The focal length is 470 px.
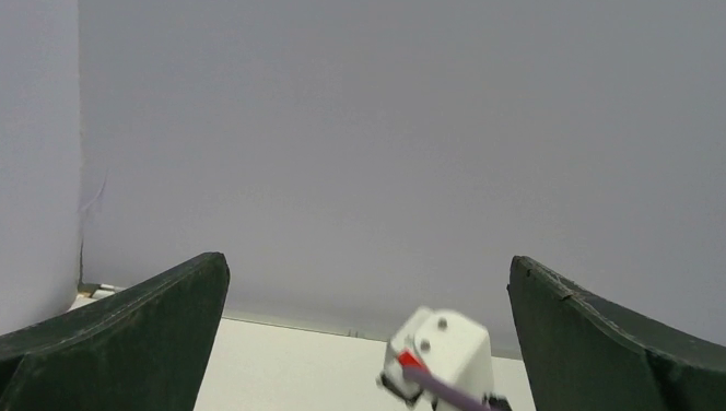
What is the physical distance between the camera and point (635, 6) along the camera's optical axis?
599 mm

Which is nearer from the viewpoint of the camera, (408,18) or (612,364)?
(612,364)

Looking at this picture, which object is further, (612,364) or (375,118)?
(375,118)

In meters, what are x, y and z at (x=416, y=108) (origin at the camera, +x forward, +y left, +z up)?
(0.650, -0.074, 0.133)

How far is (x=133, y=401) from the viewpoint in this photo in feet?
0.319

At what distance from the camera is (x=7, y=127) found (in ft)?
1.622

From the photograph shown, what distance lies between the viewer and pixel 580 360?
9.3 cm

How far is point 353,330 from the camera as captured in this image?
81.2 cm

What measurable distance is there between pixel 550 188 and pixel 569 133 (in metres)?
0.087

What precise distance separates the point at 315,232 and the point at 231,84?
0.245 m

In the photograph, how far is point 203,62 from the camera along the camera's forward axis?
61.6 cm

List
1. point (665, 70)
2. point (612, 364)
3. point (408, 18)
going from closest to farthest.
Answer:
point (612, 364)
point (408, 18)
point (665, 70)

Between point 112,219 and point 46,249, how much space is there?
10.0 cm

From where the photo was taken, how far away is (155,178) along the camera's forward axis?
2.244 feet

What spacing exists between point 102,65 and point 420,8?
41.0 centimetres

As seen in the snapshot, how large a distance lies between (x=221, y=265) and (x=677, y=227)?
82.7 centimetres

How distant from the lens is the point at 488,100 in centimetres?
64.8

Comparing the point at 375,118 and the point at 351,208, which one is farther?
the point at 351,208

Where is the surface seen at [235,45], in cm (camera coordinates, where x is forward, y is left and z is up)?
(60.7, 16.1, 20.3)

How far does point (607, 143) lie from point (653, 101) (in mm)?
84

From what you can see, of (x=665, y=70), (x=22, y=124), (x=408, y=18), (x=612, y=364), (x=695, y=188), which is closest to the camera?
(x=612, y=364)

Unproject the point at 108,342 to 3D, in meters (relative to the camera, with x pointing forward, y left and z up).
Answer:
(0.088, 0.047, -0.025)

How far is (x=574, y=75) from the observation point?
63.6cm
